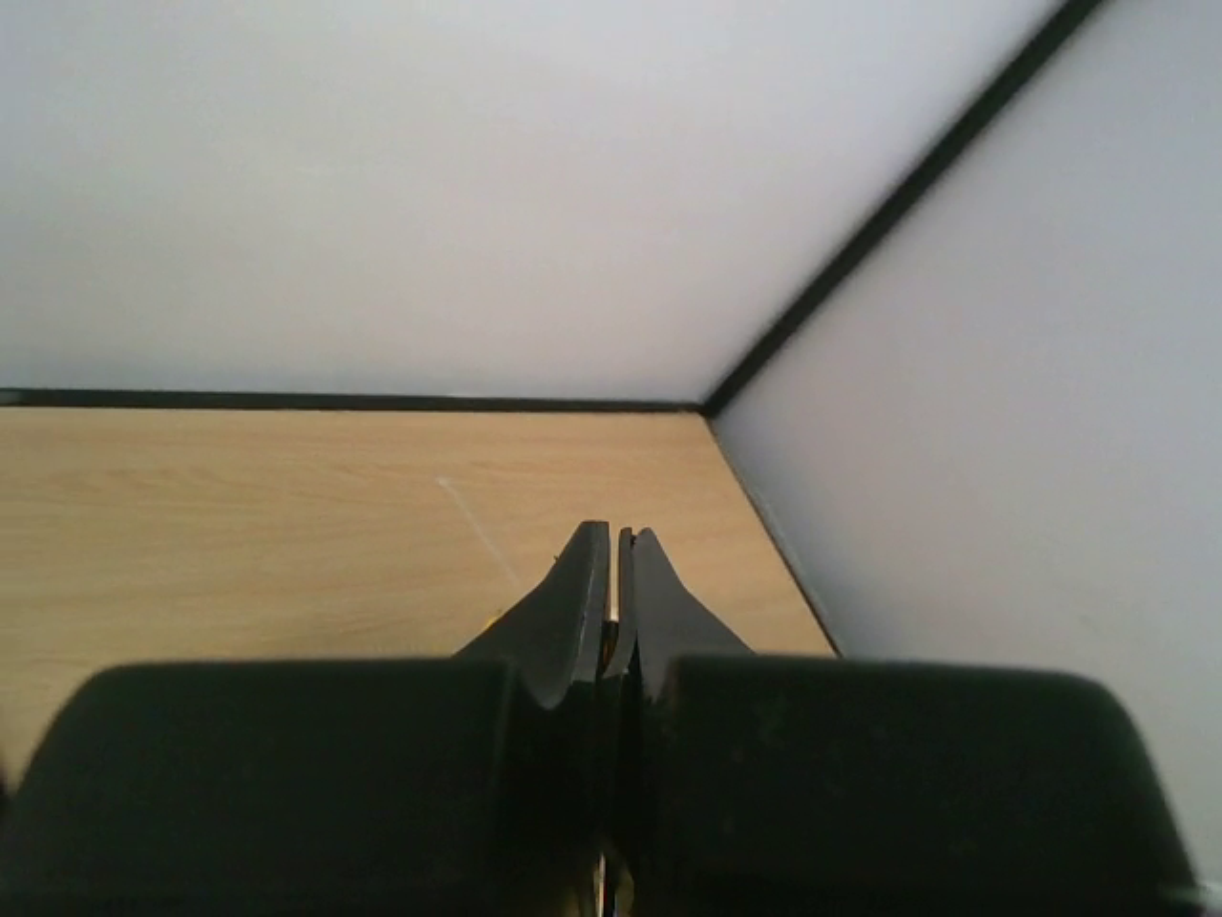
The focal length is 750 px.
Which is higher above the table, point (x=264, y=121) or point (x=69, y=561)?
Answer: point (x=264, y=121)
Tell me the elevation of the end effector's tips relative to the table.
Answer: 49.5 centimeters
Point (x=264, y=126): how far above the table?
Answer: 27.9 centimeters
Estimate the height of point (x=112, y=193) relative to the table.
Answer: 19.9 centimeters
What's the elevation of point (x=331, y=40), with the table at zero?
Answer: 35.5 centimeters
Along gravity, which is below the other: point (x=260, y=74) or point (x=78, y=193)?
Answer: point (x=78, y=193)
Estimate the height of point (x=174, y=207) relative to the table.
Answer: 19.5 centimeters
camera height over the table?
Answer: 60.6 centimeters
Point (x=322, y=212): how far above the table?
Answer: 21.2 centimeters
